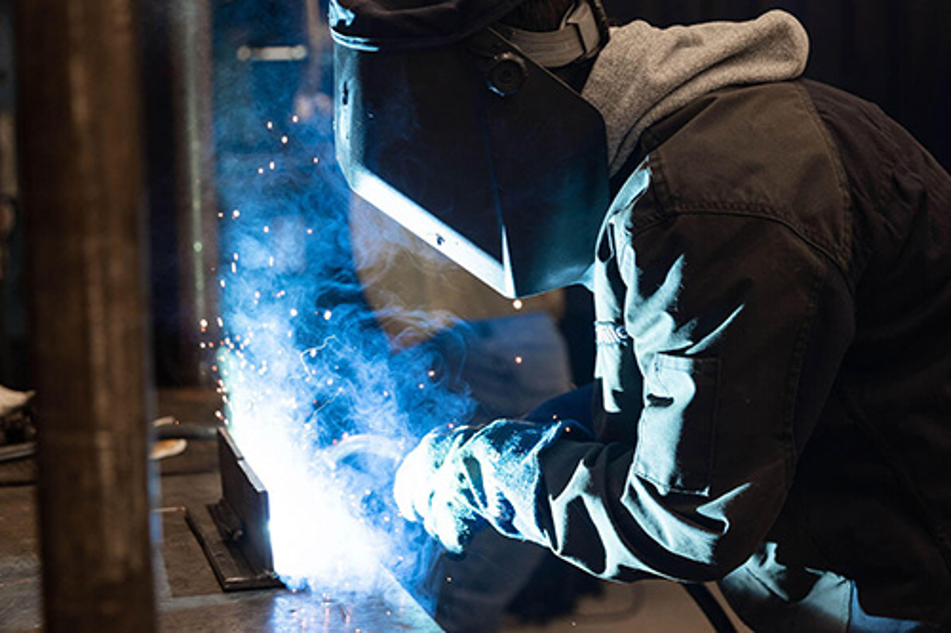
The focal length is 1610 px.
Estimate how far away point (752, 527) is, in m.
1.50
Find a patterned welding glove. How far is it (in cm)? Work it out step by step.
Pixel: (476, 481)
Edges: (398, 504), (567, 428)
Size in the image = sqrt((567 - 398)^2 + (504 - 428)^2) = 185 px
Real size: about 20.2 cm
Distance from the camera = focal length * real size / size in the image = 1610 * 20.2 / 185 = 175.8 cm
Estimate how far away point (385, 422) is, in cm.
236.6
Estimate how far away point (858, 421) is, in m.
1.57
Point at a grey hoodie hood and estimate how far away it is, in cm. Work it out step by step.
Pixel: (685, 69)
Edges: (590, 101), (803, 29)
Size in the image = sqrt((803 - 590)^2 + (101 - 29)^2) = 225 px
Real size: about 22.1 cm
Distance from the camera = focal length * real size / size in the image = 1610 * 22.1 / 225 = 158.1 cm
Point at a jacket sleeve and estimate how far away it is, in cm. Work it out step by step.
Pixel: (700, 400)
Edges: (621, 578), (780, 225)
Size in the image = sqrt((780 - 621)^2 + (578 - 225)^2) = 387 px
Real size: about 35.7 cm
Distance from the camera = focal length * real size / size in the image = 1610 * 35.7 / 387 = 148.5 cm
